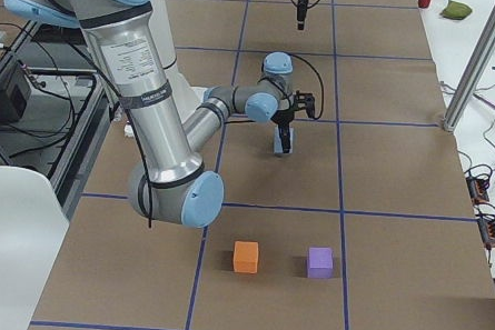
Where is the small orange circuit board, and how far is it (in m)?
(478, 188), 1.375 m
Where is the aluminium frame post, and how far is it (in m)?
(492, 43), 1.152 m
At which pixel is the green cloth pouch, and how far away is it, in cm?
(454, 10), 204.1 cm
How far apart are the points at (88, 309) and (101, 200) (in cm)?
35.4
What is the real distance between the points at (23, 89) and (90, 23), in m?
2.335
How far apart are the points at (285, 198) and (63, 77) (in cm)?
218.7
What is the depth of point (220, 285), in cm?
109.3
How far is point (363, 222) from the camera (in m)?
1.212
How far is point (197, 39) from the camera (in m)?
1.747
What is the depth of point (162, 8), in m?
1.144
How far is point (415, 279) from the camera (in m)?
1.107
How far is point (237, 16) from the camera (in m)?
1.861
